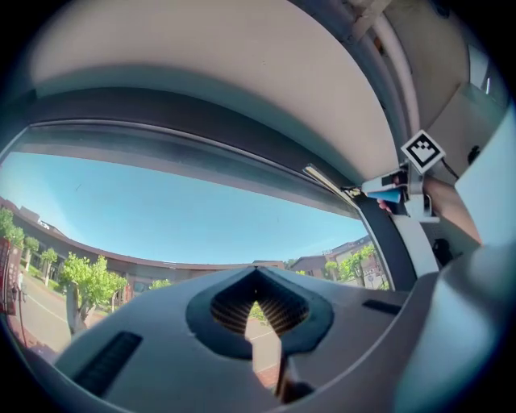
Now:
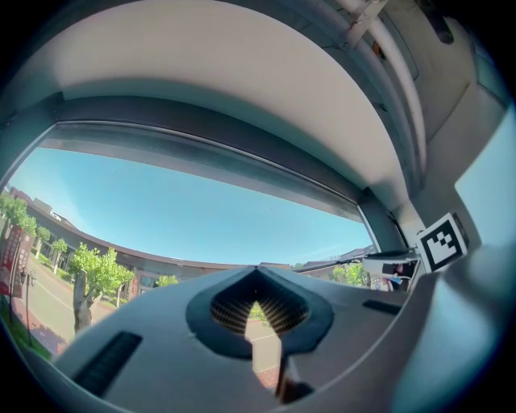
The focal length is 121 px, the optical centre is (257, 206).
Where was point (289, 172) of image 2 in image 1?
[289, 172]
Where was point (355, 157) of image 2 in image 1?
[356, 155]
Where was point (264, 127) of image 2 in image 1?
[262, 120]
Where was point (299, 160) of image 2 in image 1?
[300, 158]
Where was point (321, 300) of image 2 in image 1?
on the gripper
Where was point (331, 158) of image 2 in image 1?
[332, 156]
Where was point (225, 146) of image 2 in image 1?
[216, 143]
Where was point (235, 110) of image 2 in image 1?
[227, 99]
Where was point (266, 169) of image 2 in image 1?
[264, 170]
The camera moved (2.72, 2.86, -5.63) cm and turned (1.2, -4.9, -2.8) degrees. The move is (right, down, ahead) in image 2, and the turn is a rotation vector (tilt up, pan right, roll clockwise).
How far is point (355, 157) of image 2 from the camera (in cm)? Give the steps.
Match in image 1: (356, 155)
Lens distortion: too large to triangulate
Depth by eye ≈ 43.7 cm
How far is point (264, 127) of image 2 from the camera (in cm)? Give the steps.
Match in image 1: (262, 120)
Lens distortion: too large to triangulate
Depth by eye ≈ 34.7 cm
